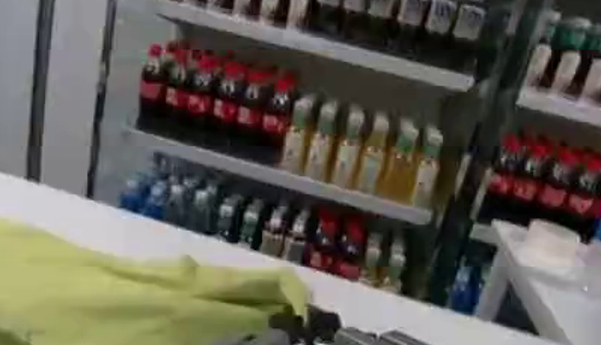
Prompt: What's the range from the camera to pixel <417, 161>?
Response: about 52 in

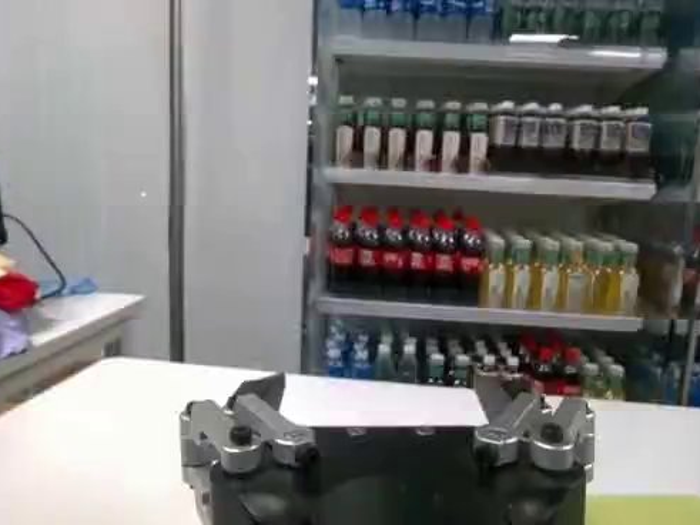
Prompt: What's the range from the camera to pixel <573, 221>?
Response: about 63 in

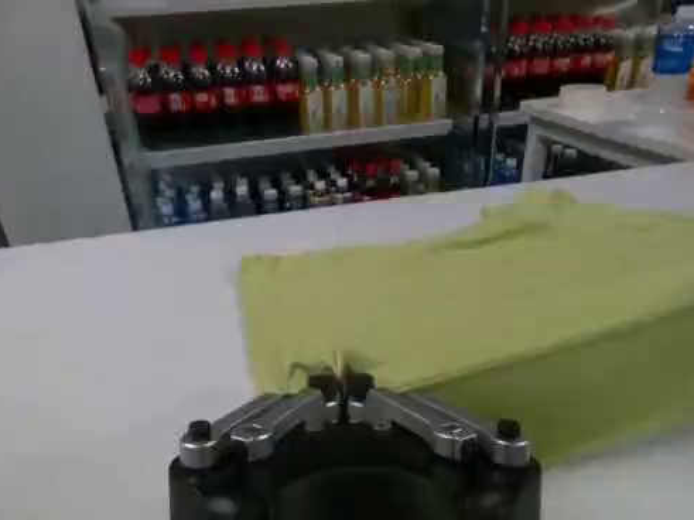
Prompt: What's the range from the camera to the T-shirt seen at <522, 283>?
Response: about 17 in

